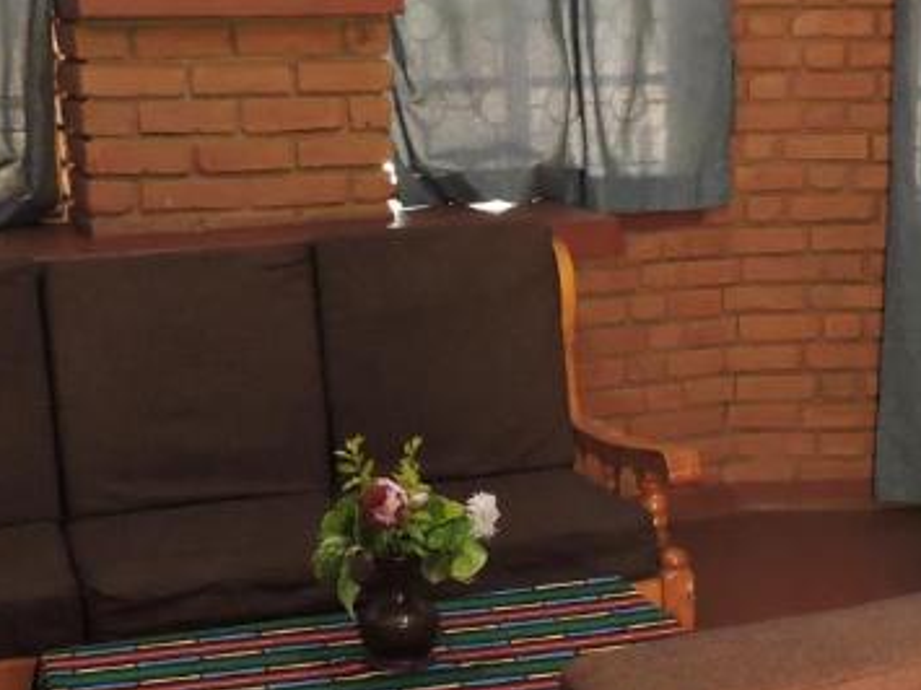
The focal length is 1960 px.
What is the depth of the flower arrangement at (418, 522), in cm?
317.4
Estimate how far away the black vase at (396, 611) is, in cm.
316.8
